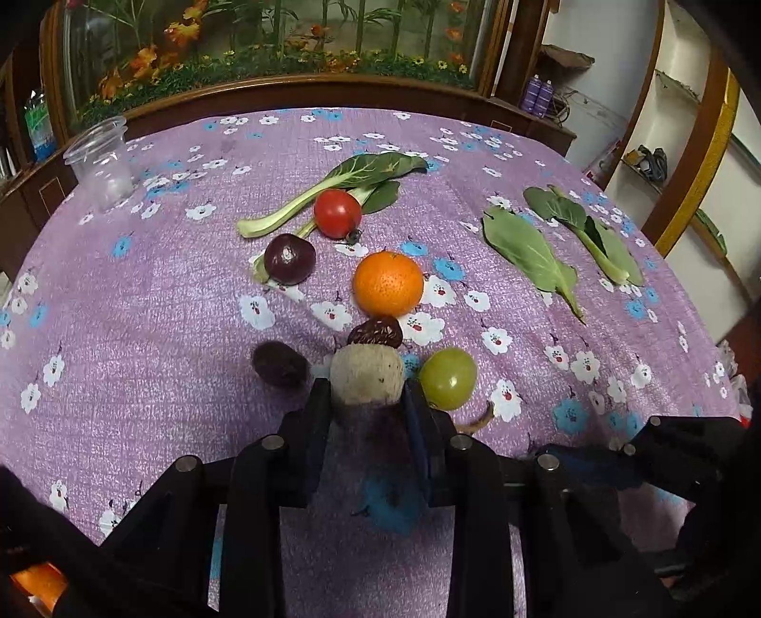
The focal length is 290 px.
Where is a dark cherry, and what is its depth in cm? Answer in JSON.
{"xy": [288, 259], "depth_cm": 15.3}
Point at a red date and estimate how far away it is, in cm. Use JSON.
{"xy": [375, 331], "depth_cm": 13.3}
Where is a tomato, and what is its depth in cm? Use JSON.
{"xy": [337, 213], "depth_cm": 17.6}
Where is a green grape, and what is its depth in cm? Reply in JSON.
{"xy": [448, 378], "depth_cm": 11.2}
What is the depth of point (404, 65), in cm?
86.2
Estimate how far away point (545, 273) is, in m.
0.19
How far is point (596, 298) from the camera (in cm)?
19.2
